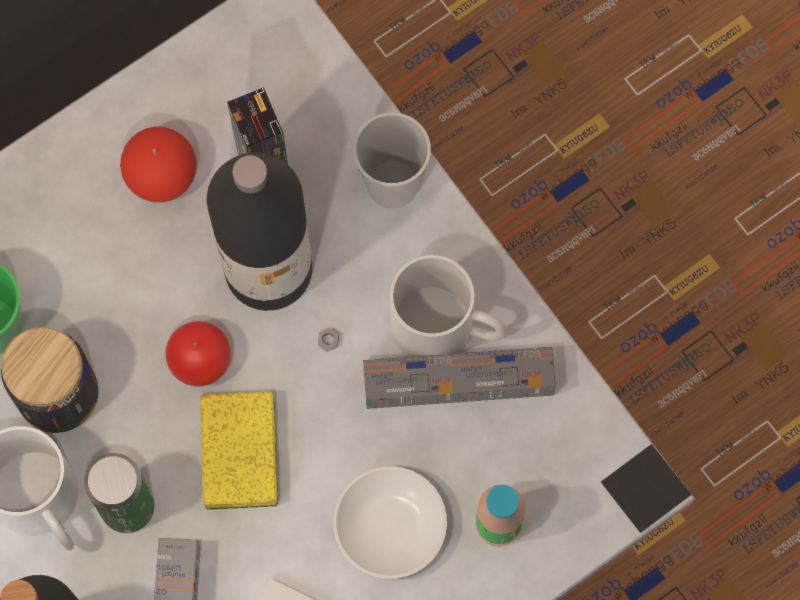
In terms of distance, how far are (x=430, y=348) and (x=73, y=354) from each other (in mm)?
342

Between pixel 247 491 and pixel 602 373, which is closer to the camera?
pixel 247 491

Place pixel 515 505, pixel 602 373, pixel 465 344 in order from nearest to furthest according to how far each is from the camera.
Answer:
pixel 515 505 < pixel 465 344 < pixel 602 373

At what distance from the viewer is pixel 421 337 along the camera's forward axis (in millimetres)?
2473

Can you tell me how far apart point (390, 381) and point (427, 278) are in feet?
0.36

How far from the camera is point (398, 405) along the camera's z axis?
8.373ft

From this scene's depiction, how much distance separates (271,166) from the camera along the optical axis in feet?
7.68

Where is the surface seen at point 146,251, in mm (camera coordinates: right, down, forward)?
(-253, -48, 2601)

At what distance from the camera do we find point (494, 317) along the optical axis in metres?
2.49

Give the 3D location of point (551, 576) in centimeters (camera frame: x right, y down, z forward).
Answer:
(14.6, 26.7, 251.3)

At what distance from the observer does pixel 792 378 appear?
326.2 cm

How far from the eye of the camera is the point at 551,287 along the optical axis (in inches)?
129.70

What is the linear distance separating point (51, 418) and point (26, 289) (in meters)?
0.17

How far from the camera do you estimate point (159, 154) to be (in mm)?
2554

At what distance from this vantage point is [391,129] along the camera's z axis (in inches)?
100.44

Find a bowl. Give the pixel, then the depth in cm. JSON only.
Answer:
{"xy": [390, 522], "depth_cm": 252.4}

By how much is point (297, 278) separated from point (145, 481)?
245mm

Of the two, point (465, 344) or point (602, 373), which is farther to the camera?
point (602, 373)
